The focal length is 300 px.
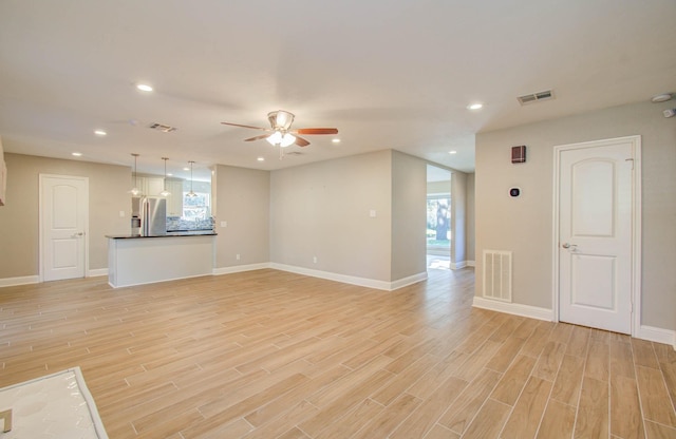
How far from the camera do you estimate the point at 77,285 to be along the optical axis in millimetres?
5898

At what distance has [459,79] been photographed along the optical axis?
277 centimetres

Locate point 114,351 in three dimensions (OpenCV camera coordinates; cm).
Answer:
(-220, 131, 297)

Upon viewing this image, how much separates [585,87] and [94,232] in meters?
9.06

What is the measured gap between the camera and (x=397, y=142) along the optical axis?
5.09 m

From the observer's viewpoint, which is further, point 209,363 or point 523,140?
point 523,140

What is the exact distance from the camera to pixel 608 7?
183cm

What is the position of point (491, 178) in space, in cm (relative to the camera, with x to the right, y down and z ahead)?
(221, -58, 432)

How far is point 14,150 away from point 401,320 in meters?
7.64

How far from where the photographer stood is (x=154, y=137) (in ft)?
15.7

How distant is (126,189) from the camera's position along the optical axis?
7.34 metres

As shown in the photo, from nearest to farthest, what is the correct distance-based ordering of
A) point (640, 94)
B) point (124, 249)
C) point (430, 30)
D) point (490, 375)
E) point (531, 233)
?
1. point (430, 30)
2. point (490, 375)
3. point (640, 94)
4. point (531, 233)
5. point (124, 249)

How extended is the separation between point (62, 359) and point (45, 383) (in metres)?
0.47

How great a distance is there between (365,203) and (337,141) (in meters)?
1.43

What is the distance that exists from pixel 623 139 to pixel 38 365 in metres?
6.31

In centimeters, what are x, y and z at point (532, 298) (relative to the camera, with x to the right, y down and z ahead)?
(257, 104, 397)

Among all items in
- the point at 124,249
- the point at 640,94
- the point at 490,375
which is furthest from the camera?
the point at 124,249

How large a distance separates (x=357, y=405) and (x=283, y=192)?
6.06 meters

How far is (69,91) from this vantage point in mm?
3018

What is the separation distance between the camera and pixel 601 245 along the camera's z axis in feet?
11.6

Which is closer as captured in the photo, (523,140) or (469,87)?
(469,87)

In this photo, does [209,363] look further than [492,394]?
Yes

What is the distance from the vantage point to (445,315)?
4105mm
